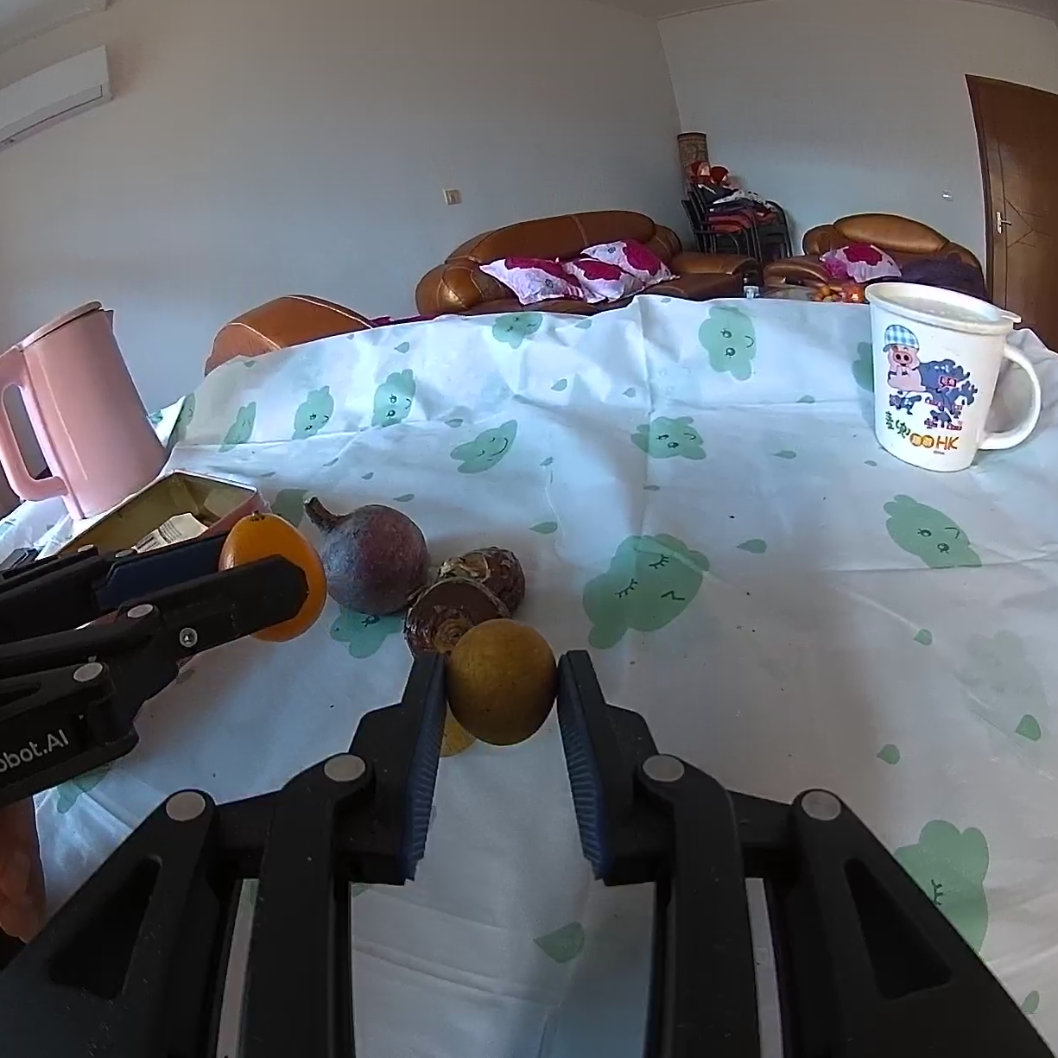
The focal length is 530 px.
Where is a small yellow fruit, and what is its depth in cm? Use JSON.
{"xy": [502, 669], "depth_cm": 11.0}
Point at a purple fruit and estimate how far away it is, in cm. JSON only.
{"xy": [372, 548], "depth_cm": 21.0}
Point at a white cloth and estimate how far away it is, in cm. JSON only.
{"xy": [924, 732], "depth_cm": 12.1}
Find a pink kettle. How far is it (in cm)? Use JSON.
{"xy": [99, 444], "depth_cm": 43.7}
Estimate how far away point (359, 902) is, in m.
0.12
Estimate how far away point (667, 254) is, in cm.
310.4
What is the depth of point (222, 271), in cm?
203.7
